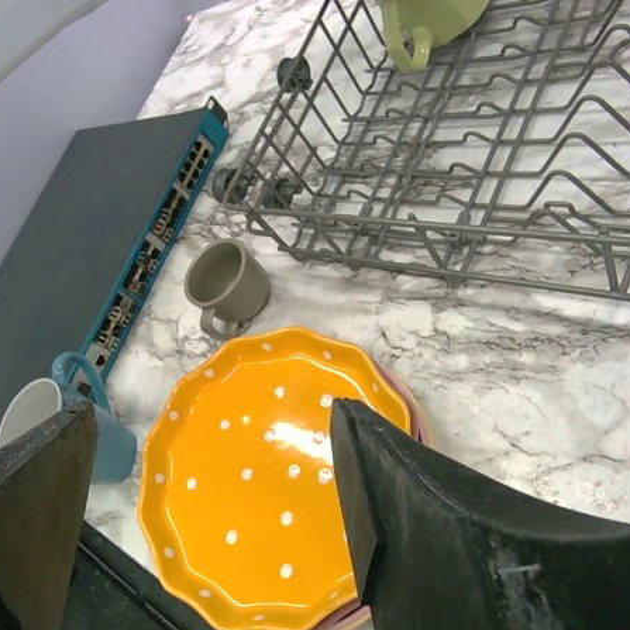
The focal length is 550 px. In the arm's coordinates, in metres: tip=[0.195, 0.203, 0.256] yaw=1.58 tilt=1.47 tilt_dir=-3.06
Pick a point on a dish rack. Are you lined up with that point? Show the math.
Dish rack: pixel (516, 162)
Spot straight below the gripper: (472, 564)
Error right in the image ≈ 0.098 m
Error up in the image ≈ 0.269 m
Image right, in the arm's axes = (cos(yaw), sin(yaw)) = (cos(1.58), sin(1.58)) = (-0.009, 1.000)
Image up, in the arm's axes = (-sin(yaw), cos(yaw)) = (-1.000, -0.009)
Move = error right * image right + error up * image up = 0.098 * (-0.009, 1.000) + 0.269 * (-1.000, -0.009) = (-0.270, 0.096) m
Goal = tip + move = (0.195, 0.203) + (-0.270, 0.096) = (-0.075, 0.299) m
Length of the move = sqrt((-0.270)^2 + 0.096^2) = 0.287 m
Lined up (within 0.02 m)? 0.287 >= 0.02, so no
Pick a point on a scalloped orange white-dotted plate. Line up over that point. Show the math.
Scalloped orange white-dotted plate: pixel (240, 517)
Spot straight below the gripper: (472, 564)
Error right in the image ≈ -0.128 m
Error up in the image ≈ 0.037 m
Image right, in the arm's axes = (cos(yaw), sin(yaw)) = (cos(1.58), sin(1.58)) = (-0.009, 1.000)
Image up, in the arm's axes = (-sin(yaw), cos(yaw)) = (-1.000, -0.009)
Move = error right * image right + error up * image up = -0.128 * (-0.009, 1.000) + 0.037 * (-1.000, -0.009) = (-0.036, -0.128) m
Goal = tip + move = (0.195, 0.203) + (-0.036, -0.128) = (0.159, 0.075) m
Length of the move = sqrt((-0.036)^2 + (-0.128)^2) = 0.133 m
Already lined up (within 0.02 m)? 0.133 >= 0.02, so no
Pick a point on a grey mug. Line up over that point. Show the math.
Grey mug: pixel (234, 289)
Spot straight below the gripper: (472, 564)
Error right in the image ≈ -0.127 m
Error up in the image ≈ 0.223 m
Image right, in the arm's axes = (cos(yaw), sin(yaw)) = (cos(1.58), sin(1.58)) = (-0.009, 1.000)
Image up, in the arm's axes = (-sin(yaw), cos(yaw)) = (-1.000, -0.009)
Move = error right * image right + error up * image up = -0.127 * (-0.009, 1.000) + 0.223 * (-1.000, -0.009) = (-0.222, -0.129) m
Goal = tip + move = (0.195, 0.203) + (-0.222, -0.129) = (-0.027, 0.074) m
Length of the move = sqrt((-0.222)^2 + (-0.129)^2) = 0.257 m
Already lined up (within 0.02 m)? 0.257 >= 0.02, so no
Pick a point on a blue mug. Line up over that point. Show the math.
Blue mug: pixel (117, 447)
Spot straight below the gripper: (472, 564)
Error right in the image ≈ -0.272 m
Error up in the image ≈ 0.127 m
Image right, in the arm's axes = (cos(yaw), sin(yaw)) = (cos(1.58), sin(1.58)) = (-0.009, 1.000)
Image up, in the arm's axes = (-sin(yaw), cos(yaw)) = (-1.000, -0.009)
Move = error right * image right + error up * image up = -0.272 * (-0.009, 1.000) + 0.127 * (-1.000, -0.009) = (-0.125, -0.273) m
Goal = tip + move = (0.195, 0.203) + (-0.125, -0.273) = (0.070, -0.070) m
Length of the move = sqrt((-0.125)^2 + (-0.273)^2) = 0.300 m
Already lined up (within 0.02 m)? 0.300 >= 0.02, so no
